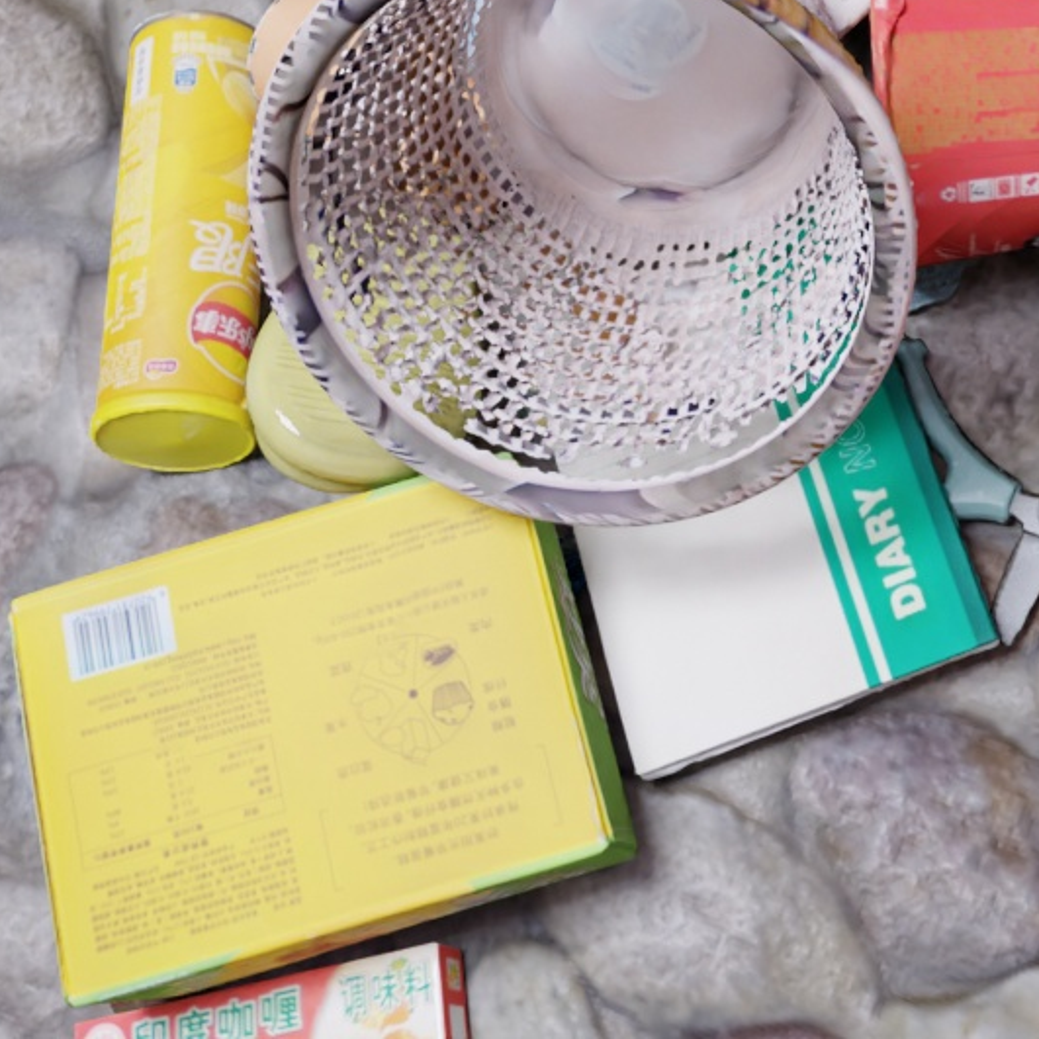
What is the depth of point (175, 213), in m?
0.80
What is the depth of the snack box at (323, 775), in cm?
69.3
